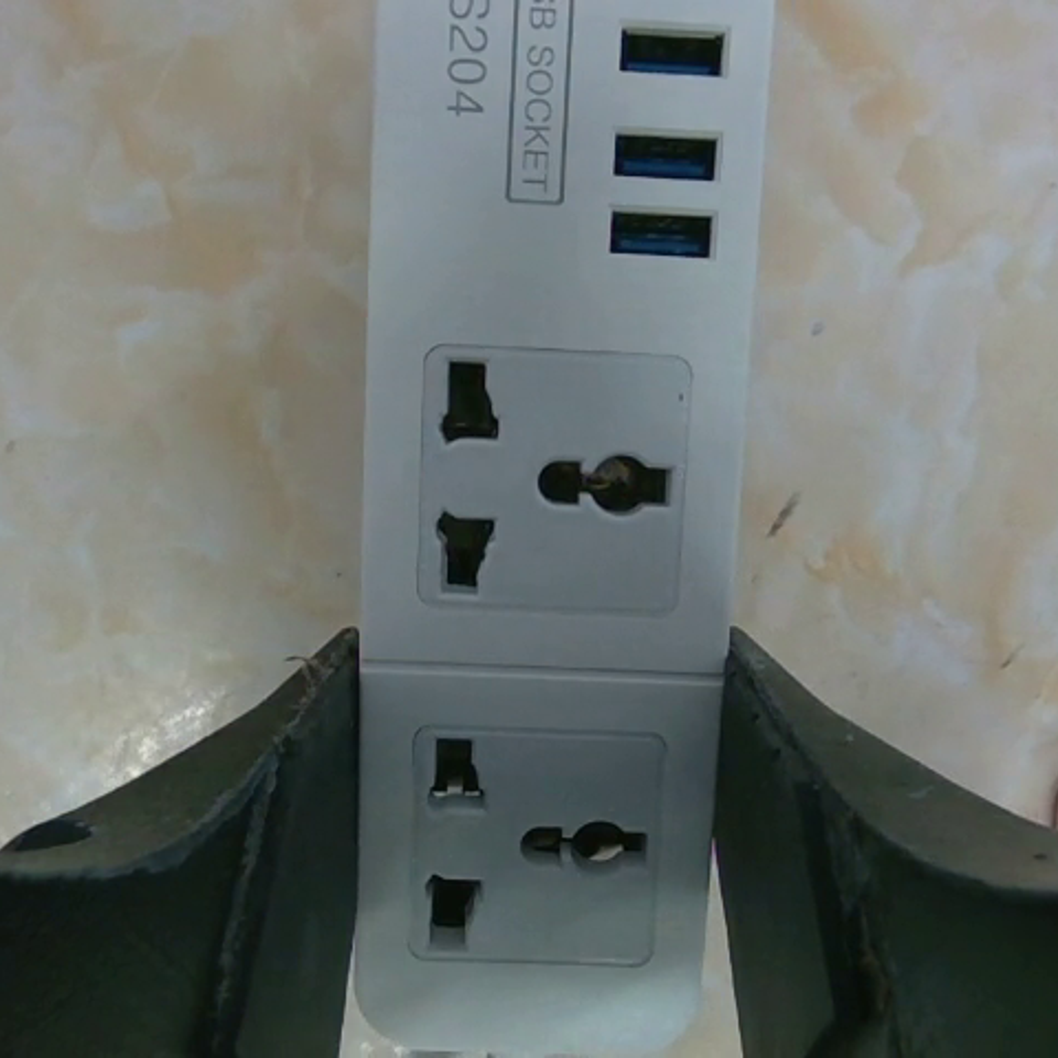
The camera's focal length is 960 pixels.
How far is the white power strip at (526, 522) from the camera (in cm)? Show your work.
Real span ~ 4.9 cm
Endpoints: (368, 518), (735, 529)
Span in pixels = sqrt((735 - 368)**2 + (529 - 518)**2) = 367 px
Depth = focal length * real span / span in pixels = 960 * 4.9 / 367 = 12.8 cm
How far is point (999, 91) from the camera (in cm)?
17.4
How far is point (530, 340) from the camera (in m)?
0.12
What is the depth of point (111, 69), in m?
0.15
